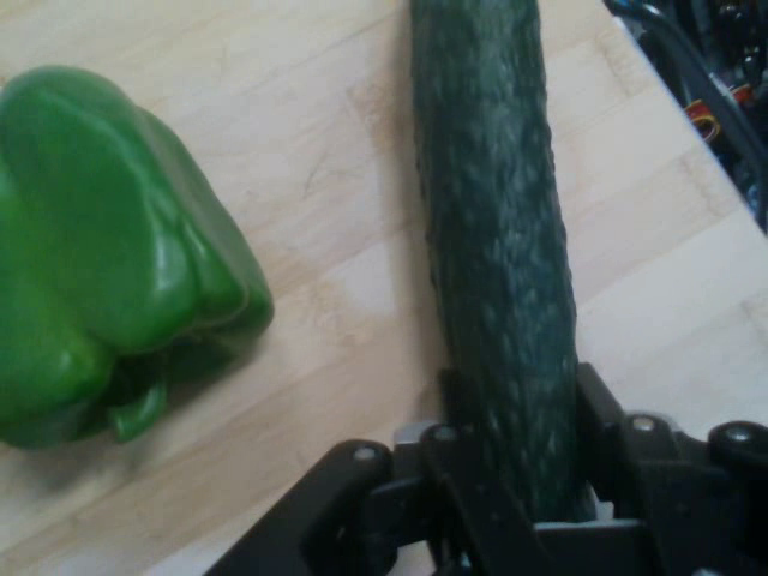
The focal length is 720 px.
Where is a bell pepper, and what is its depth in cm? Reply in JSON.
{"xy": [135, 293], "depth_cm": 15.4}
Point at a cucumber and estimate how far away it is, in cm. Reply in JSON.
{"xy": [526, 378], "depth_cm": 15.6}
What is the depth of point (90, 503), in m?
0.206
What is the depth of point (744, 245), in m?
0.230
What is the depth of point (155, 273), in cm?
15.5
